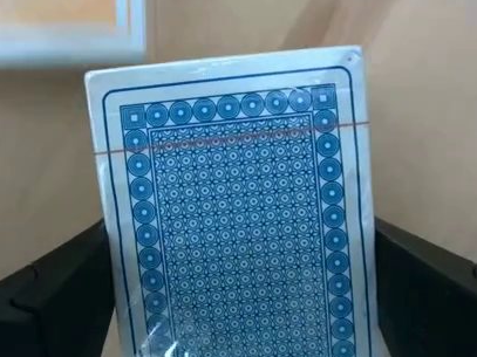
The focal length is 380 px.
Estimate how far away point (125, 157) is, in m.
0.086
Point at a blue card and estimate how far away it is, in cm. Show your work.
Pixel: (237, 226)
Opposite edges: (107, 230), (372, 208)
Span in the image = sqrt((372 - 107)^2 + (230 - 208)^2) = 266 px
True span ≈ 6.1 cm
Distance from the camera = focal length * true span / span in the image = 380 * 6.1 / 266 = 8.7 cm
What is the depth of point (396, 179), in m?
0.116
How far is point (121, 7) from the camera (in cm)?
9.9
